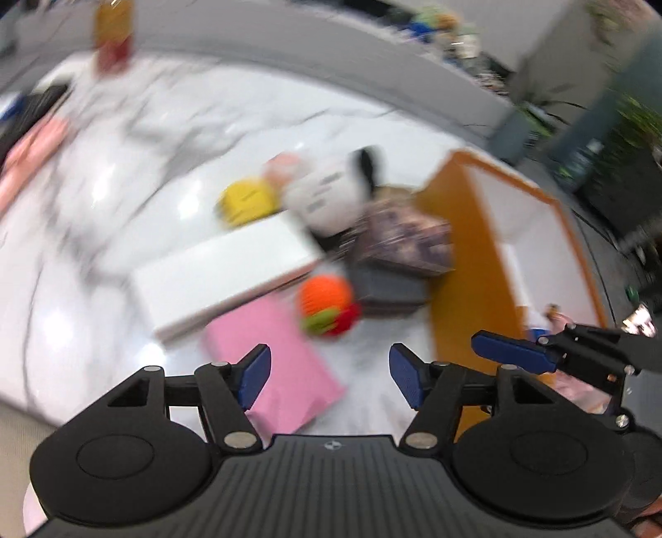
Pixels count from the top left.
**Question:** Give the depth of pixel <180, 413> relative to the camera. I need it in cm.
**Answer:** 17.0

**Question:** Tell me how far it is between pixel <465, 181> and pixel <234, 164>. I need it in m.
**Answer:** 0.226

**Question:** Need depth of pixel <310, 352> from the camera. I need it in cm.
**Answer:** 22.2

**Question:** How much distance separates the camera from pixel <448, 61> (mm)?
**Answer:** 1338

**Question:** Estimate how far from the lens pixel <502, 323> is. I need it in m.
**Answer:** 0.210

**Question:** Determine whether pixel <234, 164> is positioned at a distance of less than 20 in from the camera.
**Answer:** Yes

